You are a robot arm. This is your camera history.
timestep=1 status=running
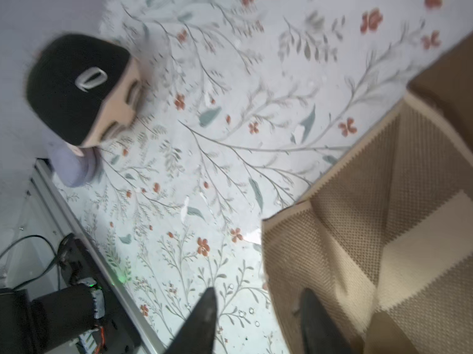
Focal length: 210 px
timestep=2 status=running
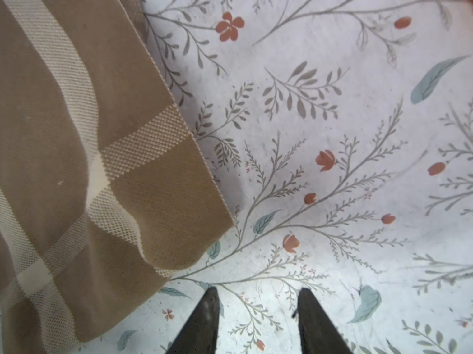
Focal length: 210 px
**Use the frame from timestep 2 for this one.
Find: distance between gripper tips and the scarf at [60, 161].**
0.176 m in a straight line.

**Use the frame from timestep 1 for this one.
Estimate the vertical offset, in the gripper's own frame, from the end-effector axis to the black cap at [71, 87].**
About 0.074 m up.

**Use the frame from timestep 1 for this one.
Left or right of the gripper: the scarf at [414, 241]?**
right

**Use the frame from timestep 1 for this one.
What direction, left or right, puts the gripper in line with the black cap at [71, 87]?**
left

